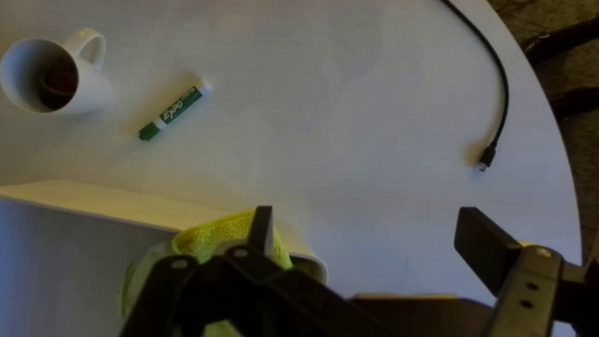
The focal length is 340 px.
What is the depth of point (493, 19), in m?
0.524
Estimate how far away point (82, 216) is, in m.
0.488
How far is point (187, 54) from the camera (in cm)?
48.6
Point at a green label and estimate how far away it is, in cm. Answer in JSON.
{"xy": [192, 95], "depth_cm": 47.7}
